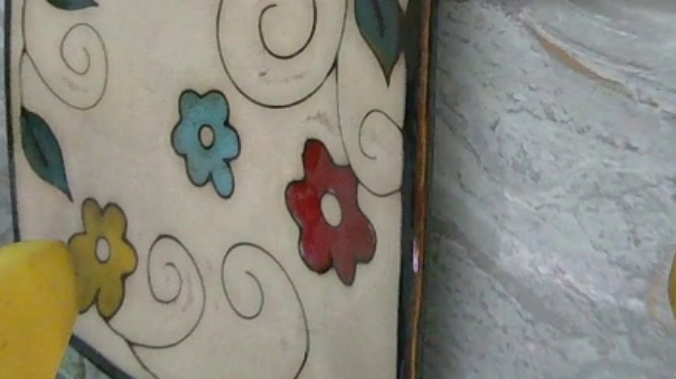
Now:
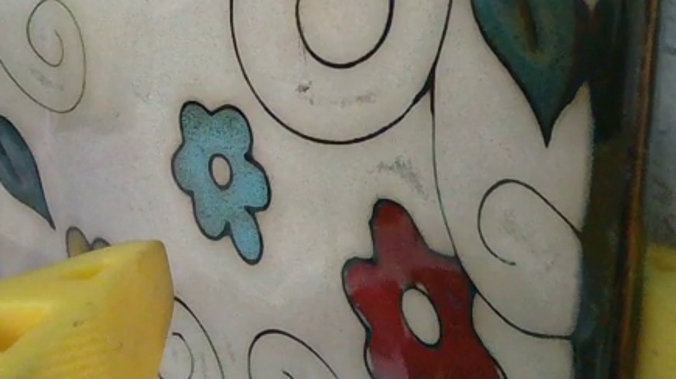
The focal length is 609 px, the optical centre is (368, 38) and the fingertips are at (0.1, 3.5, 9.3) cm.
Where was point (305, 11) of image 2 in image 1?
[265, 24]
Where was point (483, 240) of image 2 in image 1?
[361, 149]
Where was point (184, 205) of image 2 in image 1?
[179, 165]
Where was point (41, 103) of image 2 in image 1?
[68, 103]
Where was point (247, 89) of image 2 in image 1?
[227, 77]
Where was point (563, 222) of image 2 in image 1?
[395, 127]
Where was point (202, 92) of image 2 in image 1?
[195, 82]
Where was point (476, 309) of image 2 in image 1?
[359, 193]
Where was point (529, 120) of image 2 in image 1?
[380, 75]
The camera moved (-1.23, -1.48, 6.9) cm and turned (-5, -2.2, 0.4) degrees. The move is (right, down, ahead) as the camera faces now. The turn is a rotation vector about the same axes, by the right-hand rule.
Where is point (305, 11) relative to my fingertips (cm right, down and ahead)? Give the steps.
Same point in image 1: (265, 24)
Lens distortion: small
With the camera's turn undone = (265, 24) rotated by (5, 2.2, -0.4) degrees = (288, -29)
Parallax in y = -29 - 11 = -40 px
Pixels from centre = -29 - 38 = -67 px
Depth = (focal length · move down - pixels from centre · move ahead) / parallax = (609 · (-1.48) - (-67) · 6.9) / (-40) = (-901.32 - (-462.3)) / (-40) = -439.02 / (-40) = 11.0 cm
Right of the camera = (x - centre x) · depth / focal length = (305 - 368) · 11.0 / 609 = -1.1 cm
Down from the camera = (y - centre y) · depth / focal length = (11 - 38) · 11.0 / 609 = -0.5 cm
From the fingertips = (right, down, depth) - fingertips = (-1.1, -0.5, 11.0) - (0.1, 3.5, 9.3) = (-1.2, -4.0, 1.7) cm
Would the fingertips close on that exact spot? no
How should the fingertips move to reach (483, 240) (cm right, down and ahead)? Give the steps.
Same point in image 1: (361, 149)
Lens distortion: small
With the camera's turn undone = (361, 149) rotated by (5, 2.2, -0.4) degrees = (385, 95)
Parallax in y = 95 - 240 = -145 px
Pixels from centre = 95 - 38 = 57 px
Depth = (focal length · move down - pixels from centre · move ahead) / parallax = (609 · (-1.48) - 57 · 6.9) / (-145) = (-901.32 - 393.3) / (-145) = -1294.62 / (-145) = 8.9 cm
Right of the camera = (x - centre x) · depth / focal length = (483 - 368) · 8.9 / 609 = 1.7 cm
Down from the camera = (y - centre y) · depth / focal length = (240 - 38) · 8.9 / 609 = 3.0 cm
From the fingertips = (right, down, depth) - fingertips = (1.7, 3.0, 8.9) - (0.1, 3.5, 9.3) = (1.6, -0.5, -0.4) cm
Would the fingertips close on that exact spot? yes
